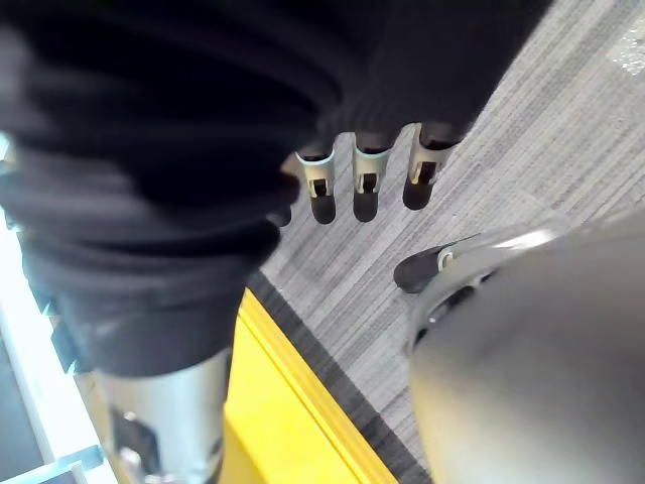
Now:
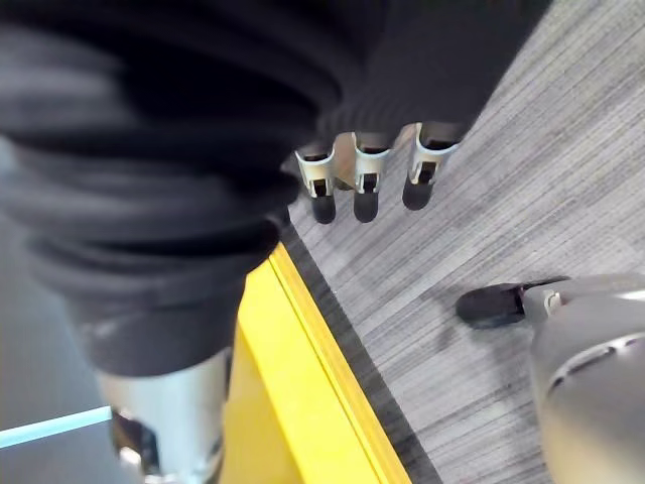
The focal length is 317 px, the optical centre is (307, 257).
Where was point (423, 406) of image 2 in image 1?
[382, 384]
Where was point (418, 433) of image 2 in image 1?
[381, 412]
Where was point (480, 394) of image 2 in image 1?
hidden
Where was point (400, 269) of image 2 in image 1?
[340, 255]
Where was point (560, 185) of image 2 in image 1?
[465, 152]
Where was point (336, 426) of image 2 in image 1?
[296, 418]
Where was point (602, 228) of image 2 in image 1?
[506, 184]
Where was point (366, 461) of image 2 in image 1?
[331, 446]
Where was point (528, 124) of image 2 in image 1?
hidden
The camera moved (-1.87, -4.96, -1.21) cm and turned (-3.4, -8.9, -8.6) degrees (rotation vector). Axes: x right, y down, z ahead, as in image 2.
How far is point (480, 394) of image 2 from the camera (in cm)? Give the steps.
In image 1: hidden, so can't triangulate
Estimated depth: about 55.2 cm
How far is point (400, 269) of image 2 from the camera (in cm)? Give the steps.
In image 1: (340, 255)
Lens distortion: small
Without the rotation = (340, 255) rotated by (3.4, 8.9, 8.6) degrees = (392, 245)
Disparity in y = 245 - 269 = -24 px
Pixels from centre = 245 - 257 = -12 px
Depth = (focal length * move down - pixels from centre * move ahead) / disparity = (317 * (-4.96) - (-12) * (-1.21)) / (-24) = (-1572.32 - 14.52) / (-24) = -1586.84 / (-24) = 66.1 cm
